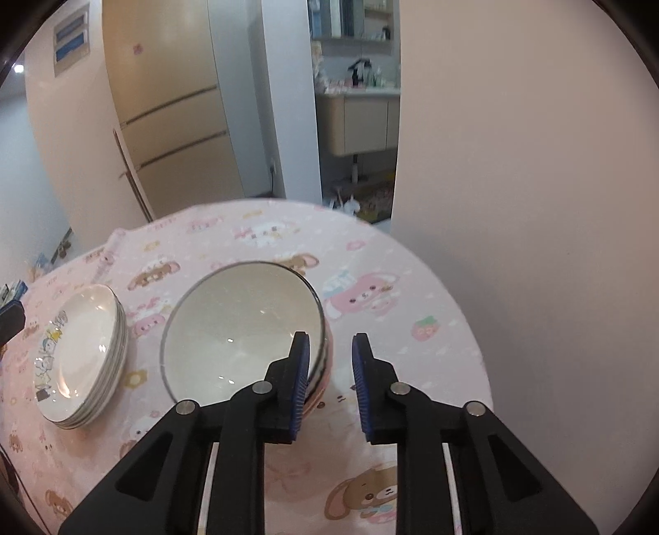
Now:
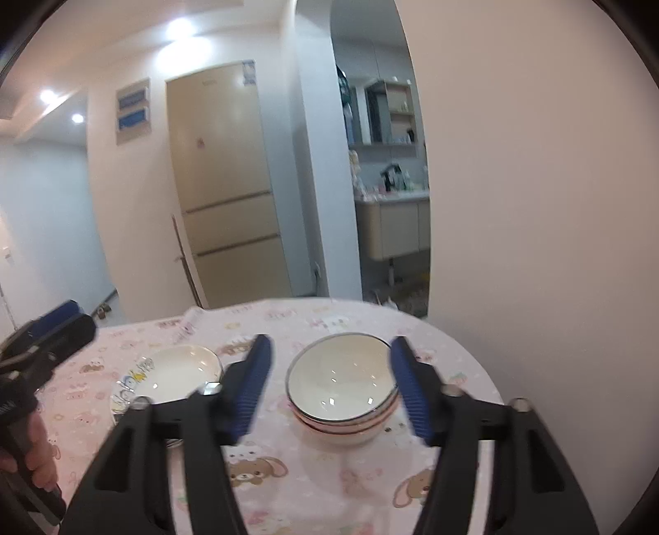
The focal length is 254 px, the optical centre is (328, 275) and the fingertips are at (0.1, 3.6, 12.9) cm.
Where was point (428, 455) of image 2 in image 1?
[373, 452]
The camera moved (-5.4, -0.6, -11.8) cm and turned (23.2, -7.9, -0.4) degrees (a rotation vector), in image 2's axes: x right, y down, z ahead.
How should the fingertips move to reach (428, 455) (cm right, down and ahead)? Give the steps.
Match in image 1: (373, 452)
Lens distortion: noticeable, but triangulation still works here
With the camera's turn undone = (373, 452) rotated by (-23.2, 7.9, 0.4) degrees = (446, 702)
Shift in y = 702 − 455 = 247 px
Pixels from centre = 702 − 275 = 427 px
Depth = (focal length × move down − pixels from centre × move ahead) / shift = (254 × (-0.6) − 427 × (-11.8)) / 247 = (-152.4 − (-5038.6)) / 247 = 4886.2 / 247 = 19.8 cm
Right of the camera ≈ 10.4 cm
Down from the camera ≈ 18.7 cm
From the fingertips = (right, down, depth) − fingertips = (10.4, 18.7, 19.8) − (0.1, 3.6, 12.9) = (10.3, 15.1, 6.9) cm
Would the fingertips close on that exact spot? no
